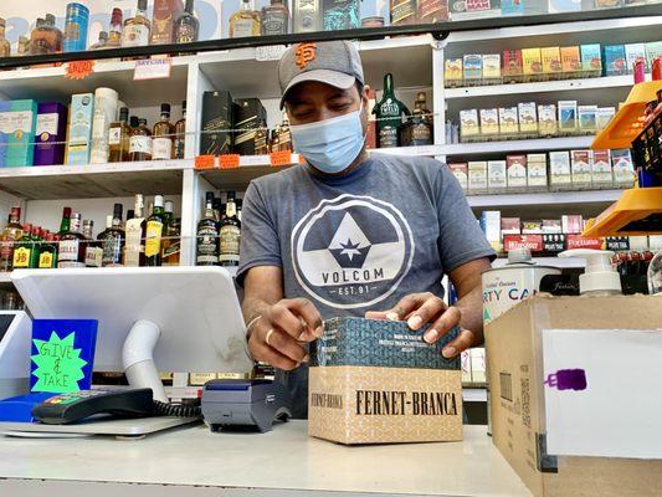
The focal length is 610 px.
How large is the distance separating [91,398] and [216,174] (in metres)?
1.90

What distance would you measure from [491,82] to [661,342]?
2.16 meters

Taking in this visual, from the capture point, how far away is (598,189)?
2.29 m

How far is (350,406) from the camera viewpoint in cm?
68

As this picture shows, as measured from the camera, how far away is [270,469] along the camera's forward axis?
552 mm

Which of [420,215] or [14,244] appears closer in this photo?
[420,215]

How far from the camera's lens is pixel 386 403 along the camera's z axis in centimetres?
69

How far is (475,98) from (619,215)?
4.73 feet

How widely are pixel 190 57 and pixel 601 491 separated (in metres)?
2.56

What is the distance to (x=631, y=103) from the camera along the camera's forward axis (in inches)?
47.9

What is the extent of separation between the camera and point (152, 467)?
0.55m

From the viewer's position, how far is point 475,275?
53.2 inches

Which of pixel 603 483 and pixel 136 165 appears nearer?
pixel 603 483

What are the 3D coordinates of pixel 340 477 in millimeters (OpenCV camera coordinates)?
(8, 194, 513)

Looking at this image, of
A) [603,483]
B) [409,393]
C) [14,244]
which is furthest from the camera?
[14,244]

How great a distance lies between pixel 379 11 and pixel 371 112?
0.40 metres

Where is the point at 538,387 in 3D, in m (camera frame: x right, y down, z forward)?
(0.15, 0.10, 0.44)

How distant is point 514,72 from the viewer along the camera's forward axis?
240 centimetres

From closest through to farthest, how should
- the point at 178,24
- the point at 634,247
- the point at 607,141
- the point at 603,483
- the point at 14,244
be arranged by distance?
the point at 603,483 < the point at 607,141 < the point at 178,24 < the point at 634,247 < the point at 14,244

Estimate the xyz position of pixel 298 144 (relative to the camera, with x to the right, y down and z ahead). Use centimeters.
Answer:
(-8, -25, 143)

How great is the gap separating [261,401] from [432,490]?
0.43m

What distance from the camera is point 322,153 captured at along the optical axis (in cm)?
140

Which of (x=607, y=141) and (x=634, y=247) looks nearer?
(x=607, y=141)
